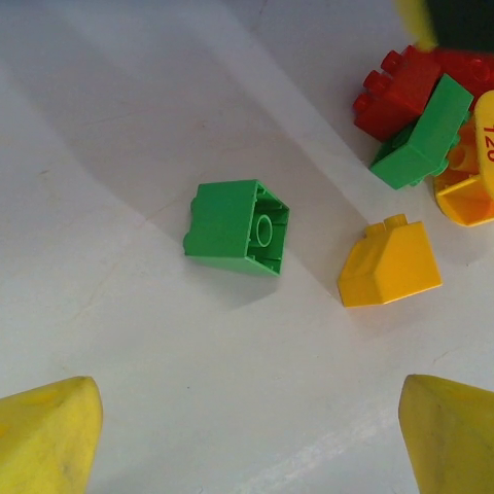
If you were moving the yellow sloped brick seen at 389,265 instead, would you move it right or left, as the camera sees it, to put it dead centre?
left

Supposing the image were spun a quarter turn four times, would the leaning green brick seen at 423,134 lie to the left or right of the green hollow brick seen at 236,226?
right

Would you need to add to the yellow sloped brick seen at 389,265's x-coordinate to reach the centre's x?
no

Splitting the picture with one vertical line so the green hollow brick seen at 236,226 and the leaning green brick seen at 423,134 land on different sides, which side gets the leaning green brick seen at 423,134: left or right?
right

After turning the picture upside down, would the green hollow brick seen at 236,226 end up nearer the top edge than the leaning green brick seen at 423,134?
yes

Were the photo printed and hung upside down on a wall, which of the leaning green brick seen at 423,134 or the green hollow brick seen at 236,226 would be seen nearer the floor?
the leaning green brick

